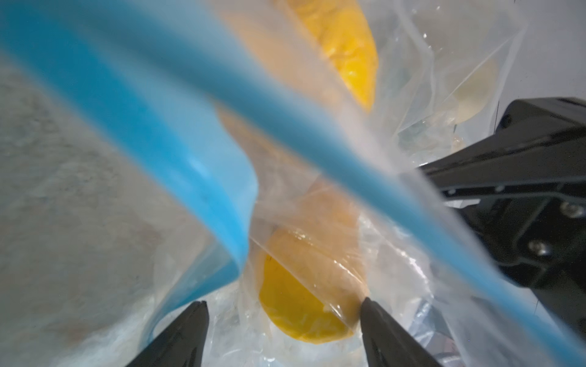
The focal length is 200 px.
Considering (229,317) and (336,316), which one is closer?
(336,316)

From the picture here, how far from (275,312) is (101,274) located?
7.9cm

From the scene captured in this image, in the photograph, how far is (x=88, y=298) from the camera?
0.087m

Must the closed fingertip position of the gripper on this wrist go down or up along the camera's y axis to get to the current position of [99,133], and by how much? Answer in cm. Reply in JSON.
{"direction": "up", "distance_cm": 7.2}

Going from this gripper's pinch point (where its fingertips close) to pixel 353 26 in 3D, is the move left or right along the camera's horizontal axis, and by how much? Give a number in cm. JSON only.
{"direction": "right", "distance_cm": 3.0}

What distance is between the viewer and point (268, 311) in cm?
10.3

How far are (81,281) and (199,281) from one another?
0.049 m

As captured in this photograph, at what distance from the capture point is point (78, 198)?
0.263ft

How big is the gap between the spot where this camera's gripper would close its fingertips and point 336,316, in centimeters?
2.5

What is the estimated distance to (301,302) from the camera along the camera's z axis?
0.100m

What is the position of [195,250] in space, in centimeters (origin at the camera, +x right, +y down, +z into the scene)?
(-4.9, 3.0, 11.3)

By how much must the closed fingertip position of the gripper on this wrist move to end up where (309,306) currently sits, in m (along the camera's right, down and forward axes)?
(0.012, 0.002, 0.004)

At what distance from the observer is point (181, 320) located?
0.257 ft

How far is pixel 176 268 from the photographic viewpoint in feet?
0.355

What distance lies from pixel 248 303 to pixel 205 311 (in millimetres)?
51

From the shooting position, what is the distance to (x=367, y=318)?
84 millimetres

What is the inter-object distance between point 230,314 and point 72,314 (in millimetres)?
76

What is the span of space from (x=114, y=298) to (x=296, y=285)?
0.274 ft

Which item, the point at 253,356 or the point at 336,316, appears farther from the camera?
the point at 253,356

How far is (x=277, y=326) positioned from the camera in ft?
0.331

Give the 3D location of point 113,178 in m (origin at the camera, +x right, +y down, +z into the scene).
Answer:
(-0.072, -0.005, 0.086)

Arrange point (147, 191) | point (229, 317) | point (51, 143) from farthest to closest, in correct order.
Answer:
1. point (229, 317)
2. point (147, 191)
3. point (51, 143)

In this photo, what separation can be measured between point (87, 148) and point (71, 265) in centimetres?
4.5

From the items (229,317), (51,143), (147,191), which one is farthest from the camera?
(229,317)

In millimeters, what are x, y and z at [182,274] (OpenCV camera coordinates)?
(-55, 41, 110)

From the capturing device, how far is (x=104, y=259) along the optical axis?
3.48 inches

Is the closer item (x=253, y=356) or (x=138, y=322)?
(x=138, y=322)
